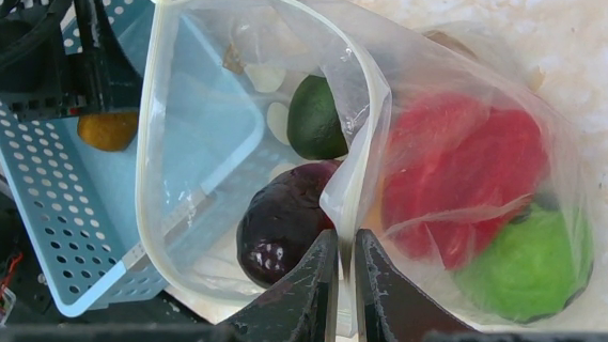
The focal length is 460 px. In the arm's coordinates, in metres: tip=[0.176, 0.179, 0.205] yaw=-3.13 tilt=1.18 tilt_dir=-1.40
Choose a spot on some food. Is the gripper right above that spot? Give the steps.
Food: pixel (284, 220)
Going straight down, the gripper lands at: (347, 236)
Gap right in the image ~ -0.035 m
Gap up in the image ~ 0.011 m
Image right, in the arm's axes = (cos(yaw), sin(yaw)) = (cos(-3.13), sin(-3.13)) = (-1.000, -0.012)
Image up, in the arm's axes = (-sin(yaw), cos(yaw)) = (0.012, -1.000)
Move = gap right * image right + gap up * image up = -0.035 * (-1.000, -0.012) + 0.011 * (0.012, -1.000) = (0.035, -0.011) m
New position = tip + move = (0.176, 0.179) + (0.035, -0.011) = (0.211, 0.168) m
Length of the move = sqrt(0.035**2 + (-0.011)**2) = 0.037 m
Lined up (within 0.02 m)? 0.037 >= 0.02, so no
